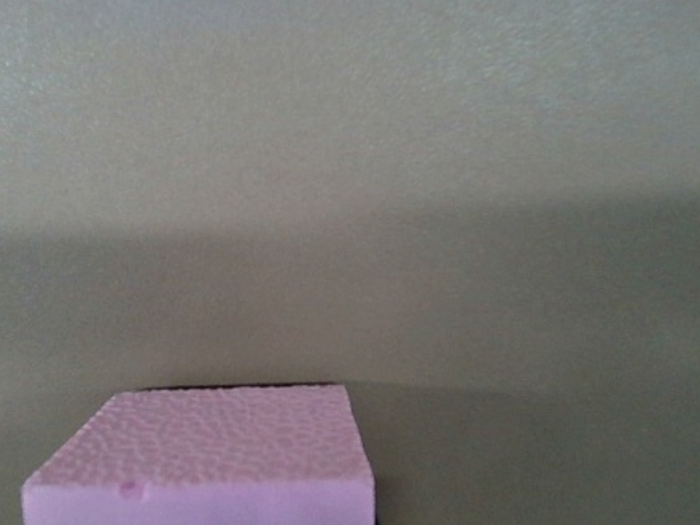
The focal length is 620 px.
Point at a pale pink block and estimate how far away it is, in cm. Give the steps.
Position in the image: (220, 481)
Edge pixels: (24, 486), (373, 486)
Size in pixels = 373 − 24 = 349 px
True size ≈ 5.7 cm
Distance from the camera = focal length × true size / size in pixels = 620 × 5.7 / 349 = 10.1 cm
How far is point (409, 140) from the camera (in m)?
0.149
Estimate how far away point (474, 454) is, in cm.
16.8
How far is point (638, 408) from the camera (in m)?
0.163
